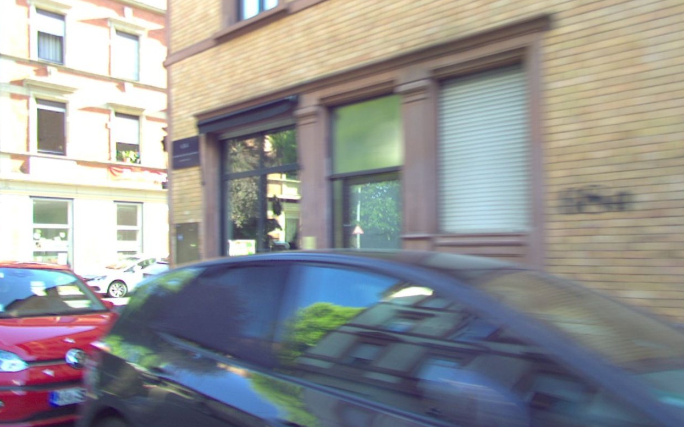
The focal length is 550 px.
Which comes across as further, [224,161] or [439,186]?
[224,161]

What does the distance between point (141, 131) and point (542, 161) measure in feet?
69.8

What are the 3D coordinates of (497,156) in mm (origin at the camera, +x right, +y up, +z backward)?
(1712, 607, -6183)

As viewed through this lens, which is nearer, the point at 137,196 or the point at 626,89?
the point at 626,89

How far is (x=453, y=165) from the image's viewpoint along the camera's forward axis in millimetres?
6499

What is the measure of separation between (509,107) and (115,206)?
20103 mm

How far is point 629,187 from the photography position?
16.8ft

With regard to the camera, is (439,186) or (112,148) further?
(112,148)

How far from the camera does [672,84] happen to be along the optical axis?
5006 millimetres

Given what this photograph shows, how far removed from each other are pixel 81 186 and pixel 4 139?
3.06 metres

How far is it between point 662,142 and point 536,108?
121cm

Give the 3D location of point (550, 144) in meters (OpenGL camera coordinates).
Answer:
(2.07, 0.66, -5.62)

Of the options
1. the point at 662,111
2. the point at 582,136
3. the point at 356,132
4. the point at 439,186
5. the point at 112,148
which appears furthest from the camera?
the point at 112,148

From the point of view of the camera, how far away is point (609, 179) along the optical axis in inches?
210

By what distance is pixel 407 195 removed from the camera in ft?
21.8

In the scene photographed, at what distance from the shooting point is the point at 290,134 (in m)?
11.2

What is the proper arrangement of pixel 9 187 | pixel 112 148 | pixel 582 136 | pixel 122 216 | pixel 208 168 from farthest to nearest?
pixel 122 216 → pixel 112 148 → pixel 9 187 → pixel 208 168 → pixel 582 136

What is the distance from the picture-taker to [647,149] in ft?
16.7

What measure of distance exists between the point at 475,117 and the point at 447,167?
0.63 metres

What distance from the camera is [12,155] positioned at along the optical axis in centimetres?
1995

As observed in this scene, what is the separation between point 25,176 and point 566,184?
67.2ft

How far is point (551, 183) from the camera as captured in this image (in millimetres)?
5614

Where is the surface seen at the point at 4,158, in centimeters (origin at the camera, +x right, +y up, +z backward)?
(-1244, 196, -1980)
